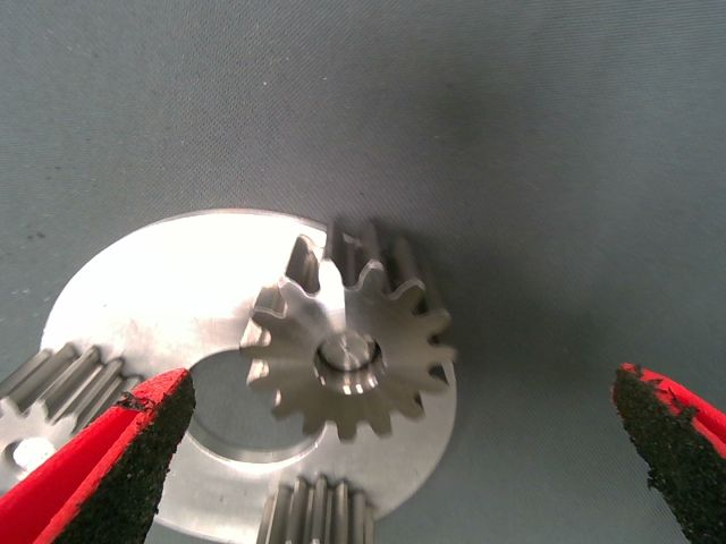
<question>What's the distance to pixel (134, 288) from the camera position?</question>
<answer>127 millimetres</answer>
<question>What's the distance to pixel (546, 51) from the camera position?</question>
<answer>112 millimetres</answer>
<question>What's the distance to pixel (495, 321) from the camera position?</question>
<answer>144 millimetres</answer>
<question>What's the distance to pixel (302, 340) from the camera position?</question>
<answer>99 millimetres</answer>
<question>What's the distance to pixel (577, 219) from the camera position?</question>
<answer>131 millimetres</answer>
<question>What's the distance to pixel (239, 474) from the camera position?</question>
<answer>157 millimetres</answer>
